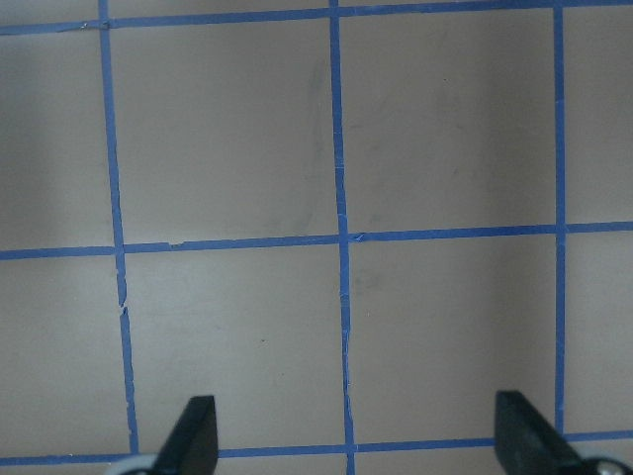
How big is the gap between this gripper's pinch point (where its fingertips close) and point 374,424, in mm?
393

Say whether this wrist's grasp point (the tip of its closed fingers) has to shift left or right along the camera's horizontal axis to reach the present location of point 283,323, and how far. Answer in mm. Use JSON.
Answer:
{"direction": "left", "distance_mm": 50}

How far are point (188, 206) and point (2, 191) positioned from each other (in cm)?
20.0

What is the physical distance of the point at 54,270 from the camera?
19.68 inches

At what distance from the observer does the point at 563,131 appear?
1.607 ft

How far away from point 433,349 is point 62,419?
0.424 metres

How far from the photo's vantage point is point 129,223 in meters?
0.497

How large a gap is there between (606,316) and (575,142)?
19.6 cm

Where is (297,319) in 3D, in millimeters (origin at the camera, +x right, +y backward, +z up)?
(-23, -508, -89)

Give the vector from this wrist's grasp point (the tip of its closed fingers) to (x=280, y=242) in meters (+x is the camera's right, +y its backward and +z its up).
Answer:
(-0.053, -0.340, 0.054)

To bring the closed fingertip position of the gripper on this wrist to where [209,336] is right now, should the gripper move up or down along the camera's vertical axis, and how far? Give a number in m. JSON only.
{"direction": "down", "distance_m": 0.051}

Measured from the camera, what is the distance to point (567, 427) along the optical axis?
52.1 cm

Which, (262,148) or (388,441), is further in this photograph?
(388,441)

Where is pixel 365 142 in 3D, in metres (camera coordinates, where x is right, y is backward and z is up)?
(0.051, -0.490, 0.104)

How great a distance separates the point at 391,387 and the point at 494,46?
15.15 inches

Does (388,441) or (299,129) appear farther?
(388,441)

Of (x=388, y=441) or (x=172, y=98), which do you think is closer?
(x=172, y=98)

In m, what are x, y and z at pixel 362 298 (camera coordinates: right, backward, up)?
(0.049, -0.506, -0.065)

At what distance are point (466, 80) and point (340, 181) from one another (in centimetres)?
16.9

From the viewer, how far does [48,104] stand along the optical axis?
48.4cm

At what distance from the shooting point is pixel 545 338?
1.676 feet

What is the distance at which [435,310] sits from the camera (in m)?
0.508

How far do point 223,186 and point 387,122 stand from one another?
0.618 ft

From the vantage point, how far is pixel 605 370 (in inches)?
20.26

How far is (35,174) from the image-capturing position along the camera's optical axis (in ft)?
1.611
